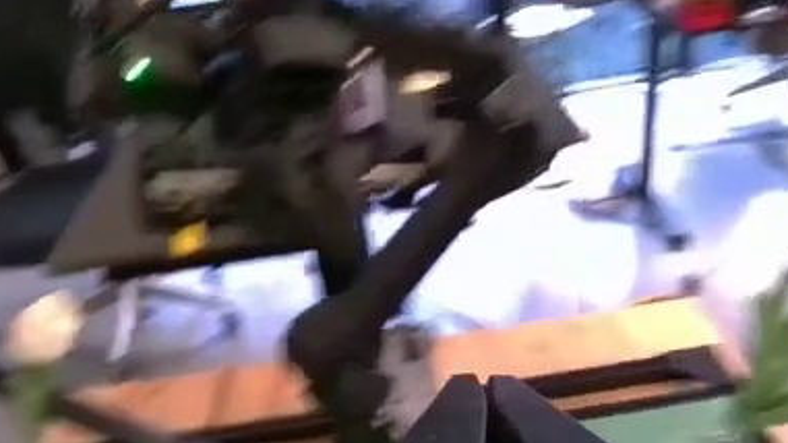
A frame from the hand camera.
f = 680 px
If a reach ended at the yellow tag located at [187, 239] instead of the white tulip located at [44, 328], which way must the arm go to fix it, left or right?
left
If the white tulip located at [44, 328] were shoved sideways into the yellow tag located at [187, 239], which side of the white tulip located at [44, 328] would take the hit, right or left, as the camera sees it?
right
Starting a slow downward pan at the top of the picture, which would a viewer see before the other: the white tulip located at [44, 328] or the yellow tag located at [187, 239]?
the yellow tag
